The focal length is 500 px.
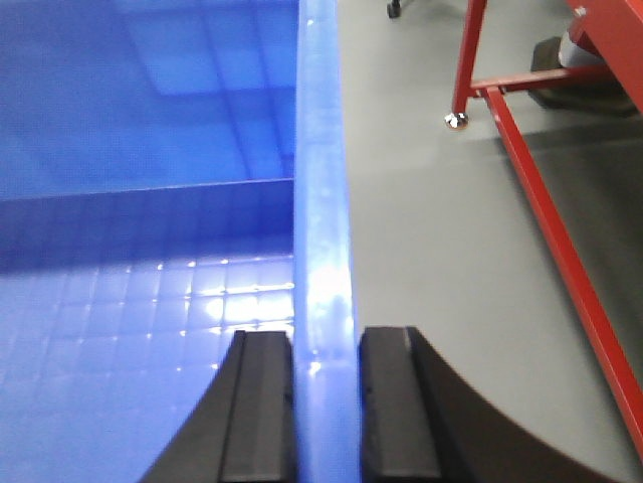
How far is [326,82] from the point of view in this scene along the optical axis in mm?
167

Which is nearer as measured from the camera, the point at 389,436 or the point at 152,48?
the point at 389,436

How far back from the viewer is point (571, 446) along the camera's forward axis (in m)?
1.049

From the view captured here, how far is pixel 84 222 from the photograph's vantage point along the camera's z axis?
0.328m

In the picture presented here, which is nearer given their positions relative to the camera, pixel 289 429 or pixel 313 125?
pixel 289 429

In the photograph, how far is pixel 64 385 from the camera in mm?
263

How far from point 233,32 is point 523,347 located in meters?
1.035

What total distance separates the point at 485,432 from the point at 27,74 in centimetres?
27.7

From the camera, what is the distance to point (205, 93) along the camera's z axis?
0.910 ft

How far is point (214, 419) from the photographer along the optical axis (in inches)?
3.09

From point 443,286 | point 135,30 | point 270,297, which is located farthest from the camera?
point 443,286

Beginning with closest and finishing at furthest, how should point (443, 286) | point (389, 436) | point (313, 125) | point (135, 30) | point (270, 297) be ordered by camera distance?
point (389, 436) < point (313, 125) < point (135, 30) < point (270, 297) < point (443, 286)

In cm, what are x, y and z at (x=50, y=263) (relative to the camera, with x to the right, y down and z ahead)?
(-17.6, 2.5, 32.8)

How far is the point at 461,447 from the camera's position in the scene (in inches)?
2.69

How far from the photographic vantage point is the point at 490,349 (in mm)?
1089

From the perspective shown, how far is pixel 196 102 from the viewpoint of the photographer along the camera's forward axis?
282 mm

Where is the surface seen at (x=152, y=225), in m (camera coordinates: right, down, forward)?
(-0.105, 0.000, 0.311)

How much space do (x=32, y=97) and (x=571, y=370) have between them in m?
1.129

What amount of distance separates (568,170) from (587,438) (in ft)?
1.856

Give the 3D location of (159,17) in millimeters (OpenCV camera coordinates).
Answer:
(-76, -99, 238)

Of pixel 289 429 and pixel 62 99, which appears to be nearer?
pixel 289 429

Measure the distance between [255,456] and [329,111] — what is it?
10.6 centimetres

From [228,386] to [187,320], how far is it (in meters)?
0.224
